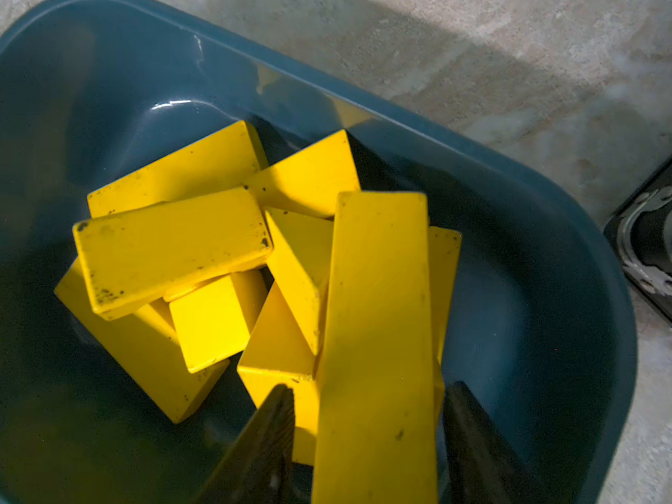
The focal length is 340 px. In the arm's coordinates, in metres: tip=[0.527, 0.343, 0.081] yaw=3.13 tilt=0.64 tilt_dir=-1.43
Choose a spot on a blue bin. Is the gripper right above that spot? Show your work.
Blue bin: pixel (22, 78)
Going straight down, the gripper lands at: (374, 347)
Offset right in the image ≈ -0.139 m
Offset up in the image ≈ 0.104 m
Image right, in the arm's axes = (cos(yaw), sin(yaw)) = (cos(3.13), sin(3.13)) = (-1.000, 0.012)
Image up, in the arm's axes = (-sin(yaw), cos(yaw)) = (-0.012, -1.000)
Move = offset right · image right + offset up · image up = -0.139 · (-1.000, 0.012) + 0.104 · (-0.012, -1.000) = (0.138, -0.106) m
Goal = tip + move = (0.527, 0.343) + (0.138, -0.106) = (0.665, 0.237) m
Length of the move = √(0.138² + (-0.106)²) = 0.174 m
Lined up (within 0.02 m)? 0.174 ≥ 0.02, so no
